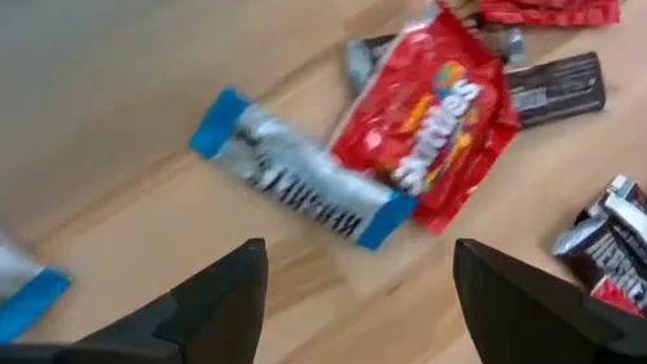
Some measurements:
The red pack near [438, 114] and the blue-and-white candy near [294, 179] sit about 6.7 centimetres from each other.
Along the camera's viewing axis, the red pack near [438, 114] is 18.0 centimetres out.
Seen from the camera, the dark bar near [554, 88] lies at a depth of 20.1 centimetres.
